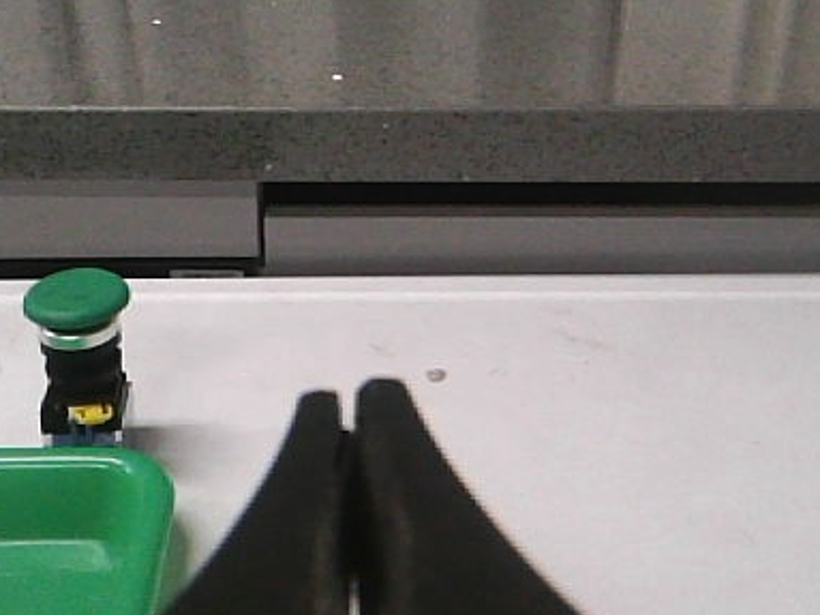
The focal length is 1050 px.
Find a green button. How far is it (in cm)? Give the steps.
Pixel: (76, 298)
Edges: (24, 300), (127, 300)
Size in the image = 127 - 24 = 103 px
True size ≈ 3.7 cm
Depth = focal length · true size / size in the image = 1050 · 3.7 / 103 = 37.7 cm
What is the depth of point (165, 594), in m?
0.358
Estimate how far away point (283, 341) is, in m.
0.509
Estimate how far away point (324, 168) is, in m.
0.534
